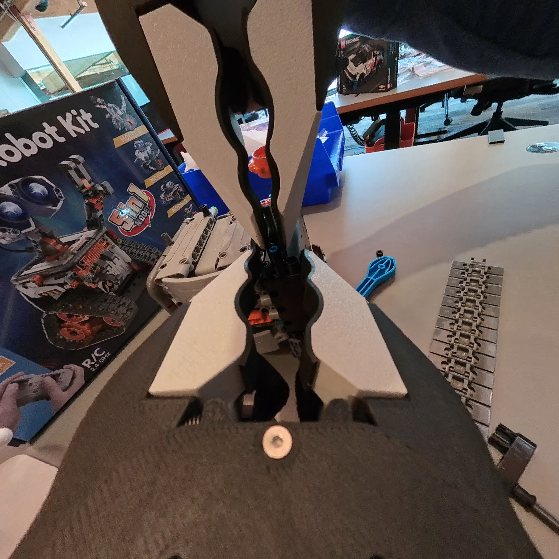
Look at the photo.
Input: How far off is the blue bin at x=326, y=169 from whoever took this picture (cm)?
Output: 34.3 centimetres
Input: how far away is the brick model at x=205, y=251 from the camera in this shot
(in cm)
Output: 17.5 centimetres
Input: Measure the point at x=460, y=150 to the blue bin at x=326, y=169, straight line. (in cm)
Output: 23.5 centimetres
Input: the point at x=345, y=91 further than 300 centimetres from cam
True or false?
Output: false
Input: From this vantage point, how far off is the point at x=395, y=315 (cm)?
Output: 21.4 centimetres
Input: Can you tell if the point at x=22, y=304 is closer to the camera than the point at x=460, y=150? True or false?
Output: true
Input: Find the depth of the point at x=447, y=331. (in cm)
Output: 19.0 centimetres
